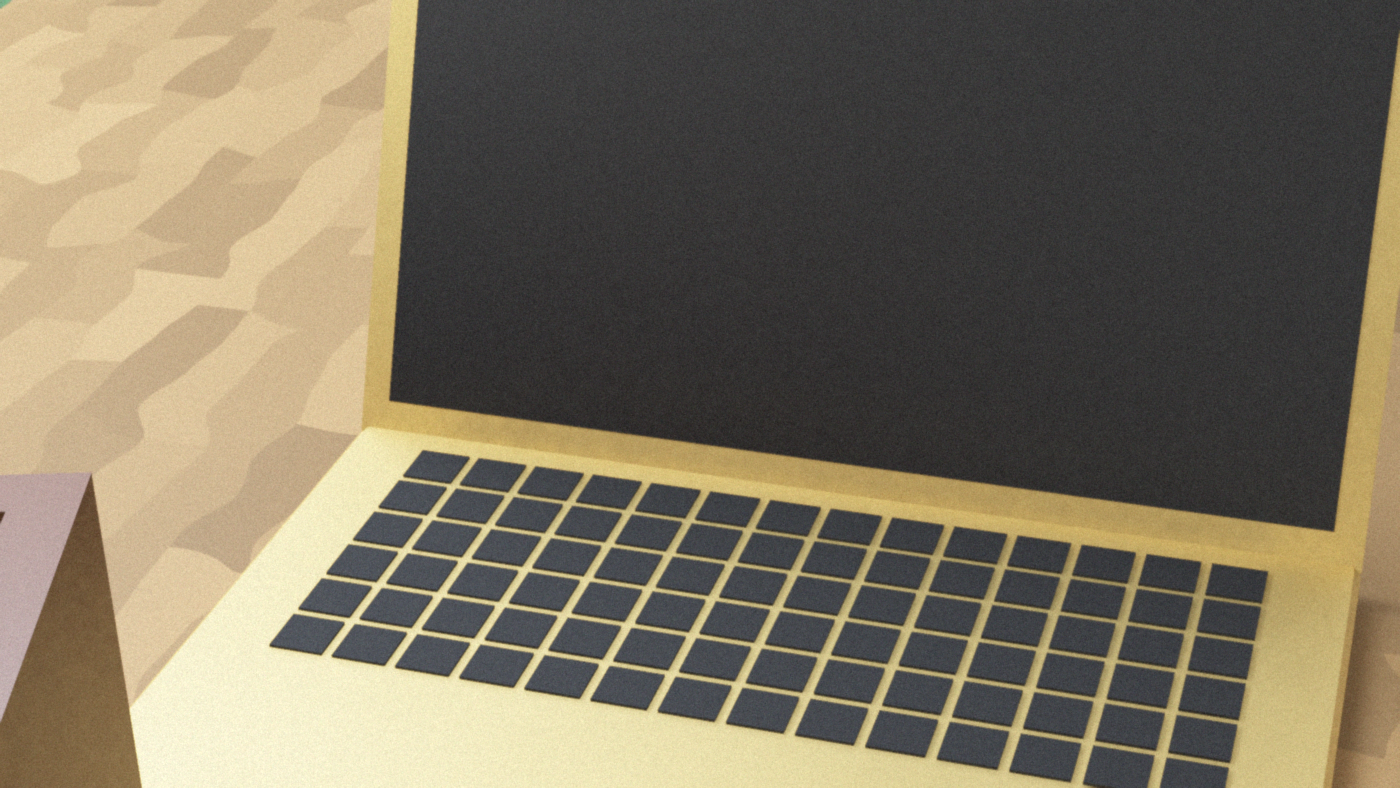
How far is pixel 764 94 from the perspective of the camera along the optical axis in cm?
75.6

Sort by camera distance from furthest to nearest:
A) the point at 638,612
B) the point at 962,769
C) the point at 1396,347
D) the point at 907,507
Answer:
the point at 1396,347, the point at 907,507, the point at 638,612, the point at 962,769

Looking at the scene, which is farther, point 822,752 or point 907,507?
point 907,507

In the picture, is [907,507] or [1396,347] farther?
[1396,347]

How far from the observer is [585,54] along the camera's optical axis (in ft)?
2.527

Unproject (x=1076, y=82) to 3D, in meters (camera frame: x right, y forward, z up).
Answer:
(0.110, 0.729, 0.091)

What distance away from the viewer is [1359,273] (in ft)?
2.339

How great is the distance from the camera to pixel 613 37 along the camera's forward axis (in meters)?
0.767

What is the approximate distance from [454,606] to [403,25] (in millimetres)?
192

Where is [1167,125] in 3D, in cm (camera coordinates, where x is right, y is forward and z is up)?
(13.5, 72.3, 7.8)

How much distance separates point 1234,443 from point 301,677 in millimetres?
276

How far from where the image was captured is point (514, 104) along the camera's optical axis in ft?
2.555

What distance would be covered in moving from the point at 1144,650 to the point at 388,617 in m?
0.211

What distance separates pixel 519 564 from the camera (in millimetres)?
732

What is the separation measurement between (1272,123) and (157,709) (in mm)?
352

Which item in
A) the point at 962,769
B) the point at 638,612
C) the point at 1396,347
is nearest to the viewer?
the point at 962,769

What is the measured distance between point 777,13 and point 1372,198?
0.182m

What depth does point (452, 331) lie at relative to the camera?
0.794 metres

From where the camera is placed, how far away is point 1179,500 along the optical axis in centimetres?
73.5

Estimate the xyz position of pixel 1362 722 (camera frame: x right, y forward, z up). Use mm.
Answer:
(180, 679, -89)

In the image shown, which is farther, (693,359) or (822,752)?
(693,359)

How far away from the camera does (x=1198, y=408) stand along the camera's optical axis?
0.730 m

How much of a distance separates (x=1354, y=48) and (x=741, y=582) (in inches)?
9.07
